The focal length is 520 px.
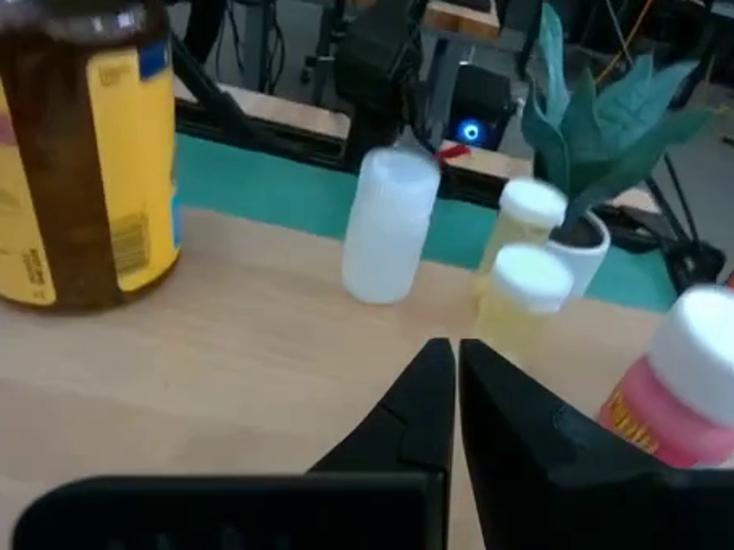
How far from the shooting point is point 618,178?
40.3cm

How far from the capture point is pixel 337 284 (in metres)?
0.240

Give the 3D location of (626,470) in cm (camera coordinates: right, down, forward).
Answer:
(2.9, 2.2, 5.6)

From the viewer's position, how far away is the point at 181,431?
0.562 feet

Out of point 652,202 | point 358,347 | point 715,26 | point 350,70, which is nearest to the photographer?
point 358,347

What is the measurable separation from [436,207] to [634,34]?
12.030 ft

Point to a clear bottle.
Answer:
(392, 225)

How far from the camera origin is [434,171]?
8.55 inches

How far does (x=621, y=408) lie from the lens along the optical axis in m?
0.155

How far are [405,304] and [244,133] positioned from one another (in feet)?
1.378

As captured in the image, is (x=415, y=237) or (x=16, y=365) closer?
(x=16, y=365)

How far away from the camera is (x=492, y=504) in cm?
8.0

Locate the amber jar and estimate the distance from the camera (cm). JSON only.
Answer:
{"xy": [57, 144], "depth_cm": 16.4}

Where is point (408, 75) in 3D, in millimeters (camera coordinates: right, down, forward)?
(43, -201, 528)

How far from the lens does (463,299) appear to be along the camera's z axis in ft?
0.811

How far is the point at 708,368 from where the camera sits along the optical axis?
12.8 cm

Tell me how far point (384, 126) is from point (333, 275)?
0.358 m

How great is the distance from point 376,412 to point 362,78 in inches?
19.51

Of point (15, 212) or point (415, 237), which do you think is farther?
point (415, 237)
